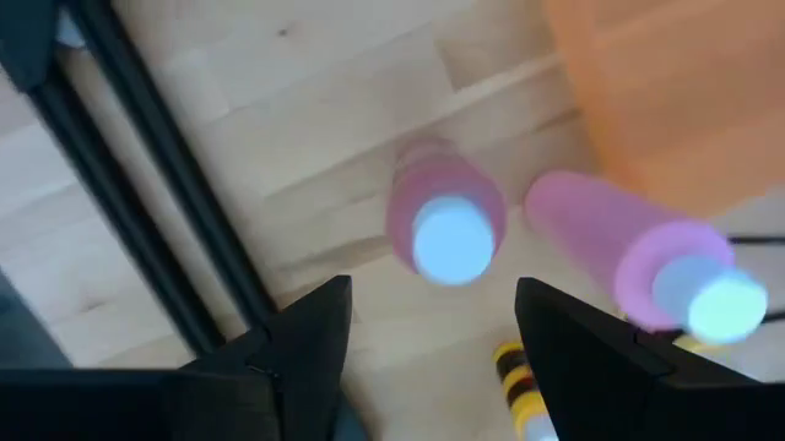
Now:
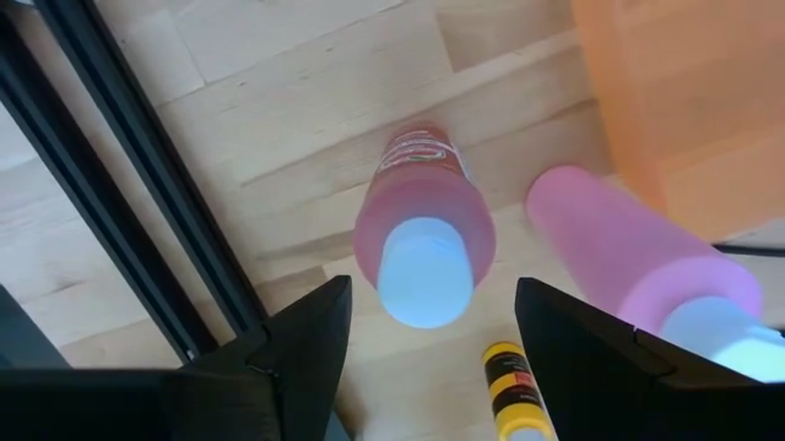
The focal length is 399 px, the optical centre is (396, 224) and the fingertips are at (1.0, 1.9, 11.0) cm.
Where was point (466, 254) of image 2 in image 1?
[487, 222]
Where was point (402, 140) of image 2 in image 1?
[414, 148]
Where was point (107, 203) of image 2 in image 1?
[138, 223]
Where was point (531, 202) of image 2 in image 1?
[529, 204]
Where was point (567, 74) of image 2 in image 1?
[554, 88]
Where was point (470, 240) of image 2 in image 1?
[489, 211]
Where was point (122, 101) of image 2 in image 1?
[158, 128]
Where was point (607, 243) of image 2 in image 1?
[599, 224]
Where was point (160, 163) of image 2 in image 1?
[189, 182]
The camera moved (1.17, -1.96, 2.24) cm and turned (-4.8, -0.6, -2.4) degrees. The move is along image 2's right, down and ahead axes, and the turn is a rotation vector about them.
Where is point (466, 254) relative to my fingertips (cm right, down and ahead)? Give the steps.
Match in image 1: (487, 222)
Lens distortion: small
Corrected for the turn = (487, 222) rotated by (4.8, 0.6, 2.4) degrees = (492, 192)
Parallax in y = 192 − 254 = -62 px
Pixels from centre = 192 − 224 = -32 px
Depth = (focal length × move down − pixels from centre × move ahead) ÷ parallax = (399 × (-1.96) − (-32) × 2.24) ÷ (-62) = (-782.04 − (-71.68)) ÷ (-62) = -710.36 ÷ (-62) = 11.5 cm
Right of the camera = (x − centre x) × depth ÷ focal length = (466 − 396) × 11.5 ÷ 399 = 2.0 cm
Down from the camera = (y − centre y) × depth ÷ focal length = (254 − 224) × 11.5 ÷ 399 = 0.9 cm
Offset = (right, down, depth) − fingertips = (2.0, 0.9, 11.5) − (1.0, 1.9, 11.0) = (1.0, -1.0, 0.5) cm
Between the fingers? maybe
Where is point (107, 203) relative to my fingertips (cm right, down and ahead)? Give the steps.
Match in image 1: (138, 223)
Lens distortion: small
Corrected for the turn = (138, 223) rotated by (4.8, 0.6, 2.4) degrees = (144, 179)
Parallax in x = 144 − 107 = 37 px
Pixels from centre = 144 − 396 = -252 px
Depth = (focal length × move right − pixels from centre × move ahead) ÷ parallax = (399 × 1.17 − (-252) × 2.24) ÷ 37 = (466.83 − (-564.48)) ÷ 37 = 1031.31 ÷ 37 = 27.9 cm
Right of the camera ≈ -20.5 cm
Down from the camera ≈ -1.4 cm
Offset = (right, down, depth) − fingertips = (-20.5, -1.4, 27.9) − (1.0, 1.9, 11.0) = (-21.5, -3.3, 16.9) cm
Between the fingers? no
